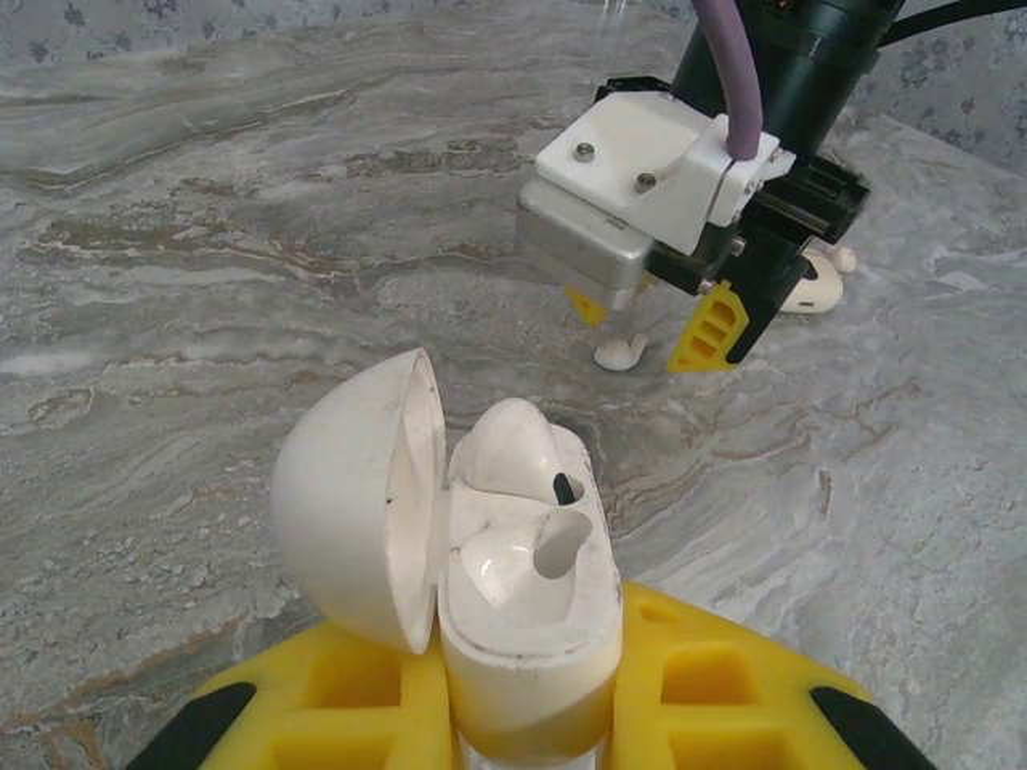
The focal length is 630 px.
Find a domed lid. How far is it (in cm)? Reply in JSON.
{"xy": [358, 477], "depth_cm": 5.9}
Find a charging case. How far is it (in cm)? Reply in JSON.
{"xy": [490, 544], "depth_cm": 6.8}
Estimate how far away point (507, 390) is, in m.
0.276
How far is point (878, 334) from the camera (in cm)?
35.0
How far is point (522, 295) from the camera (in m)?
0.321
